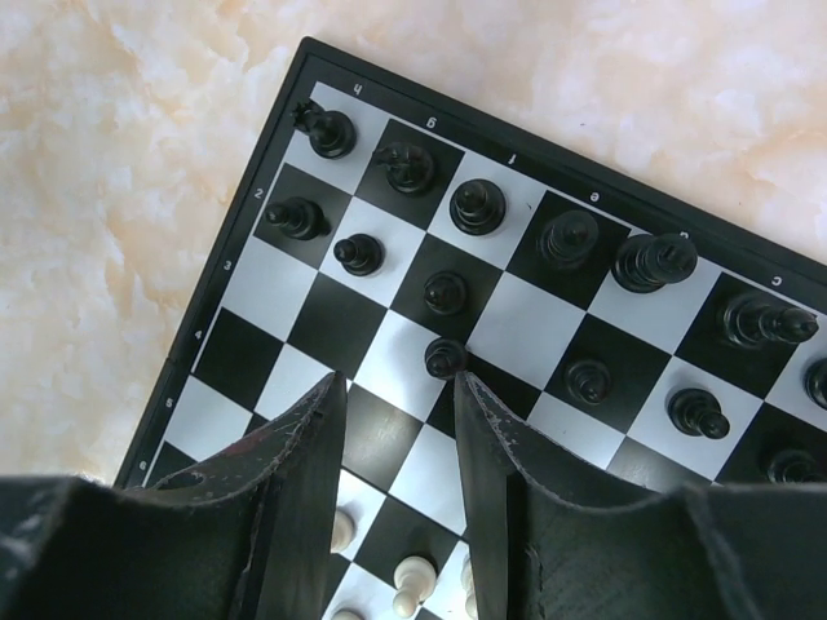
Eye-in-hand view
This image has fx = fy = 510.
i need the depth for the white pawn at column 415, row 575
It's about 7.4 inches away.
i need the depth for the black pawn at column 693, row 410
It's about 6.3 inches away.
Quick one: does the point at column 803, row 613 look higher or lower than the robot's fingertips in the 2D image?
The point at column 803, row 613 is lower in the 2D image.
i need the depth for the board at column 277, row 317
It's about 7.9 inches away.
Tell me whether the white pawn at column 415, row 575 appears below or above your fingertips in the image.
In the image, the white pawn at column 415, row 575 is below the fingertips.
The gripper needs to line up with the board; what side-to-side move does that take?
2.0 inches left, more or less.
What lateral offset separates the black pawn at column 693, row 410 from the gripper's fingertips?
Estimate: 3.6 inches right.
